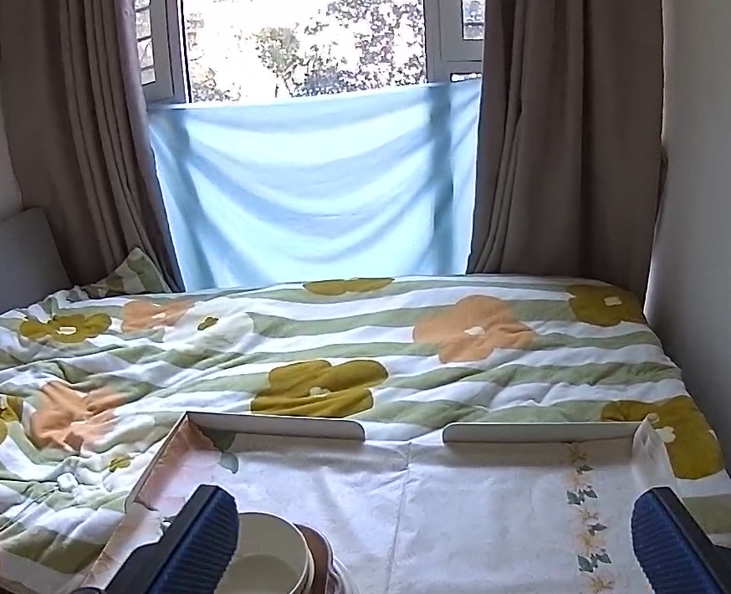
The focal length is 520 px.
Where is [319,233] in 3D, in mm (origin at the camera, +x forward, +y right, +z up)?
(1773, -162, 219)

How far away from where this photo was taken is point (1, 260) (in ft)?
4.552

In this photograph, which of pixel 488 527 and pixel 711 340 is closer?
pixel 488 527

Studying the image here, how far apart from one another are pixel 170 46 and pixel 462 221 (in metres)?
1.217

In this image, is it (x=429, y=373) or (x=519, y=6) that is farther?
(x=519, y=6)

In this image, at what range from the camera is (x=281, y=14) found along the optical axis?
1.555 m

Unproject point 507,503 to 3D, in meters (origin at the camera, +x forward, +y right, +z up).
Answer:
(0.523, 0.154, -0.228)

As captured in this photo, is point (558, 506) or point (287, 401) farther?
point (287, 401)

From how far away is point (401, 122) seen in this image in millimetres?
1613

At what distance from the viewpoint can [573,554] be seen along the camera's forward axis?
442mm

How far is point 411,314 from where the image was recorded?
1299 millimetres

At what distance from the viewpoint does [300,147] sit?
1.674 meters

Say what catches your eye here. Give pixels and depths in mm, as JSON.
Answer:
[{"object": "blue cloth", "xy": [313, 182], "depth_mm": 1713}]

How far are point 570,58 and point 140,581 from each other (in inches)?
60.00

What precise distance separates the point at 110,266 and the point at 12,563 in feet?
4.110

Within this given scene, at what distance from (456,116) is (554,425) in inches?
48.93

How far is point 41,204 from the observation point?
1626mm

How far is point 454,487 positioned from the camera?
0.556 m
